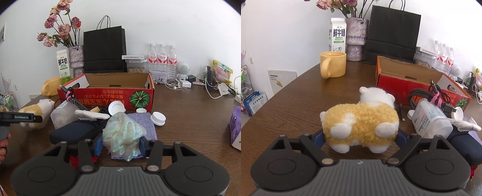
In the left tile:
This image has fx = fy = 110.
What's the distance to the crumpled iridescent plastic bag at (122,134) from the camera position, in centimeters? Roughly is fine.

12 centimeters.

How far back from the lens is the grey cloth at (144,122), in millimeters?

274 millimeters.

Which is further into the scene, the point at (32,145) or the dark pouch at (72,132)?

The point at (32,145).

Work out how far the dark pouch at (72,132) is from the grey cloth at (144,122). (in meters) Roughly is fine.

0.17 meters.

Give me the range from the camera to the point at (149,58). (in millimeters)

610 millimeters.

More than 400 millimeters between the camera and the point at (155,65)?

Yes.

